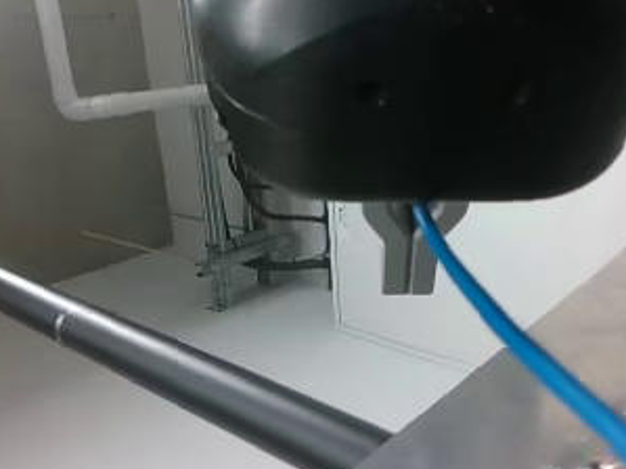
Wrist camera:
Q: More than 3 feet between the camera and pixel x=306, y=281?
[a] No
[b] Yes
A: [b]
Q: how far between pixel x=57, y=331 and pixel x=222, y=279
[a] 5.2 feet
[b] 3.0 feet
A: [a]
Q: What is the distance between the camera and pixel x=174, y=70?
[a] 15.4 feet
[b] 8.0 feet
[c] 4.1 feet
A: [b]
